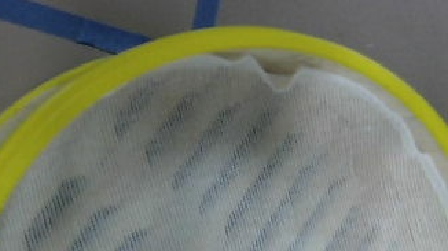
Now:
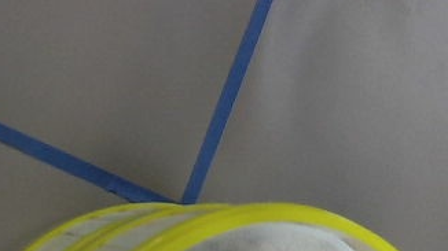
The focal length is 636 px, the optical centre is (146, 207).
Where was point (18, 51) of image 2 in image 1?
out of view
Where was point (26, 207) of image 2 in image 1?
out of view
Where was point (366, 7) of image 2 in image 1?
out of view
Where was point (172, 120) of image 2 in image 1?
out of view
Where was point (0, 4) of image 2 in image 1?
out of view
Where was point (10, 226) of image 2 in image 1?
out of view
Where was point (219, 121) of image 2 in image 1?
out of view
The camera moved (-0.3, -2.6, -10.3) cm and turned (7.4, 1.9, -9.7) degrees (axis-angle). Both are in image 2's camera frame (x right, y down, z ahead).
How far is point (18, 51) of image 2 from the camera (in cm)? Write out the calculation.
Same point in image 1: out of view, so can't triangulate
Depth ≈ 33.0 cm
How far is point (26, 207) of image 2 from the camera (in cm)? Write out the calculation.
Same point in image 1: out of view, so can't triangulate
Depth ≈ 33.0 cm
